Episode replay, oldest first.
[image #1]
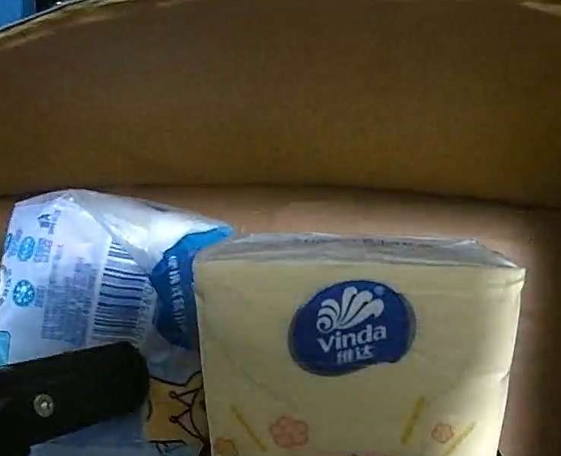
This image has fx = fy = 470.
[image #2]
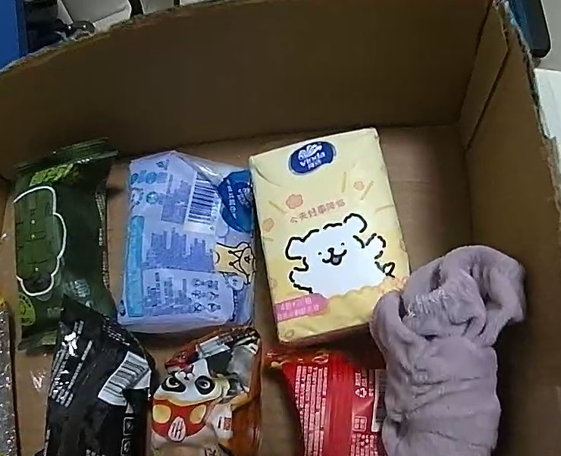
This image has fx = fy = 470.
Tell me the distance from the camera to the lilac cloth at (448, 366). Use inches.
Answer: Roughly 5.8 inches
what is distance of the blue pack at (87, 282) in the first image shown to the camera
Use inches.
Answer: Roughly 4.7 inches
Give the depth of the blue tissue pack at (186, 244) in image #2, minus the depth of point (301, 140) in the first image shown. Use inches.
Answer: 4.0 inches
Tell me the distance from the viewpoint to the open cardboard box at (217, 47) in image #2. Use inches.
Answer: Roughly 8.3 inches
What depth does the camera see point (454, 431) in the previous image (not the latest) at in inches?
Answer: Roughly 3.0 inches
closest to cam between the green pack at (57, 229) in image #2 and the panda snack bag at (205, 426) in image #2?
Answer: The panda snack bag
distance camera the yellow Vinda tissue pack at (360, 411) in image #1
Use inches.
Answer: Roughly 3.1 inches
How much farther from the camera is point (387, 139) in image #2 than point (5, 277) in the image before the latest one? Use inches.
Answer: 5.7 inches
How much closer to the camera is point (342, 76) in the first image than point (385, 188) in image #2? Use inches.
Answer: 4.0 inches
